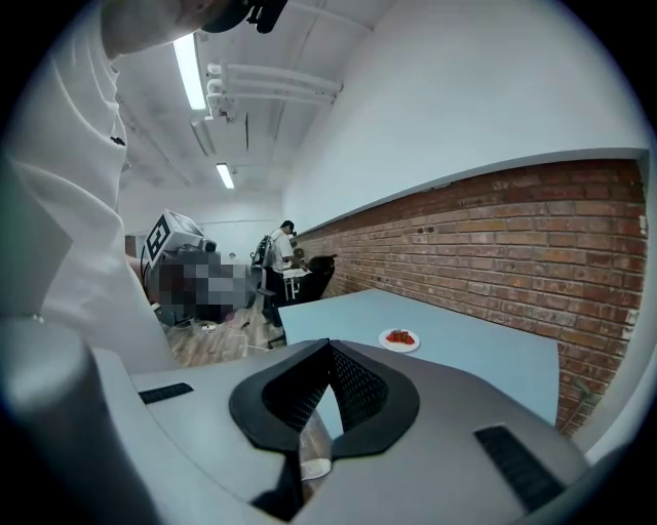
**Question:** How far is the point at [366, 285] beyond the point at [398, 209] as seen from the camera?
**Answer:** by 0.39 m

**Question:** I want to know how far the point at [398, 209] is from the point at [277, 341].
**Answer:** Just about 1.83 m.

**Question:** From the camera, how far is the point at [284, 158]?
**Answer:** I'd say 2.76 m.

